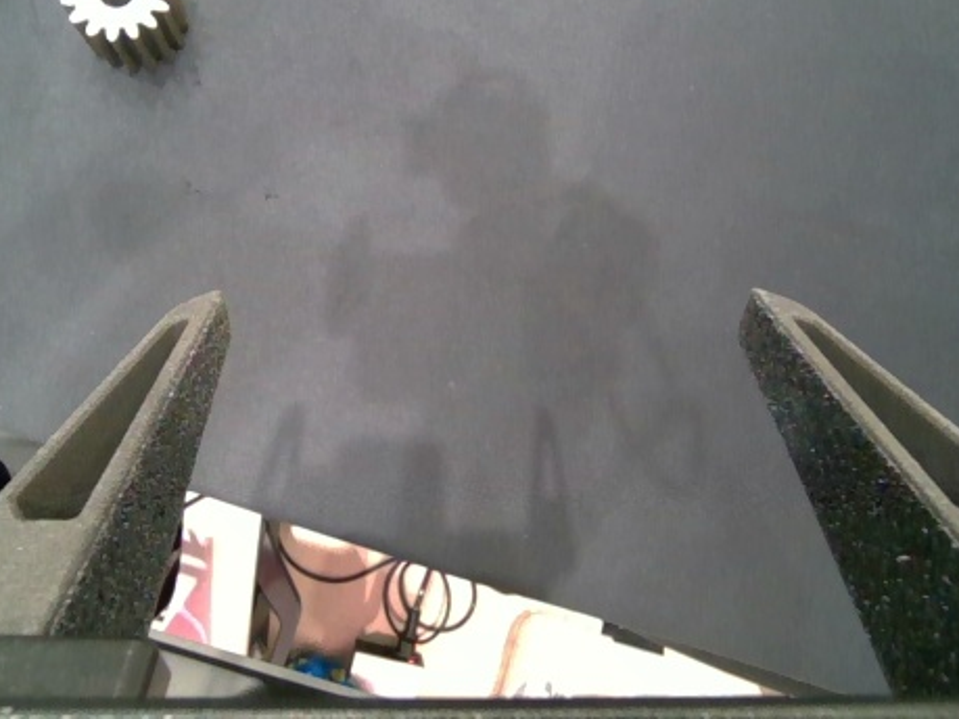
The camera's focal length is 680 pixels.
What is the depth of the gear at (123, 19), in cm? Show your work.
Physical size ≈ 4.3 cm
Edge pixels: (69, 19), (186, 19)
Size in the image = 186 - 69 = 117 px
Distance from the camera = focal length * physical size / size in the image = 680 * 4.3 / 117 = 25.0 cm
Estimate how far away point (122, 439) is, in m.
0.091
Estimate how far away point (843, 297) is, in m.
0.295
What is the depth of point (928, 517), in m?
0.077
